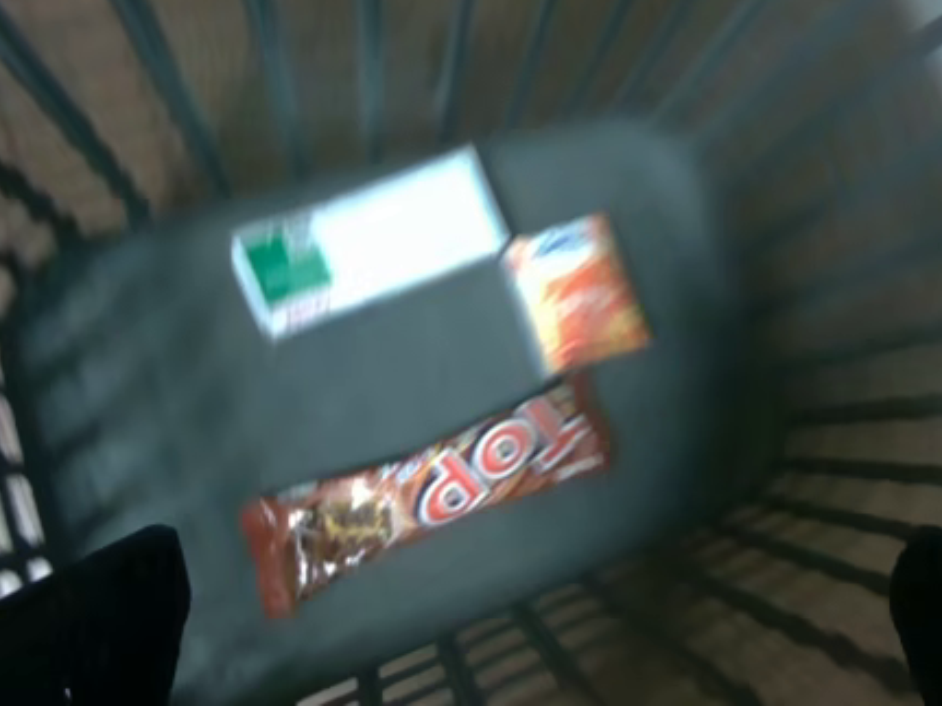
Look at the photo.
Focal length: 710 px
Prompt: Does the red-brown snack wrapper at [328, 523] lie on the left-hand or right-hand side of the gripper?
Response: left

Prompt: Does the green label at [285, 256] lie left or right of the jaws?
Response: left

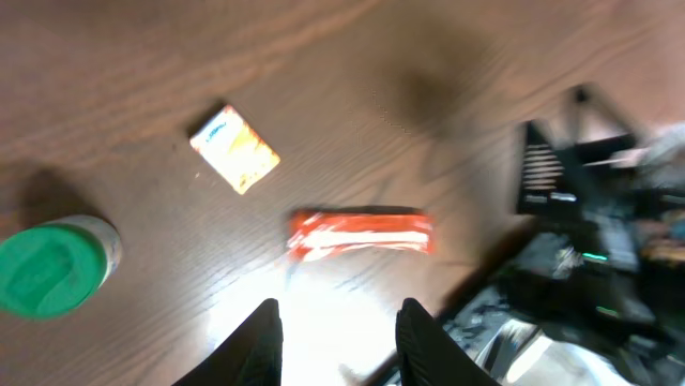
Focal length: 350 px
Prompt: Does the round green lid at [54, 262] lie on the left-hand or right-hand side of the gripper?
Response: left

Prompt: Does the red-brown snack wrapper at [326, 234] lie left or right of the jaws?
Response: left

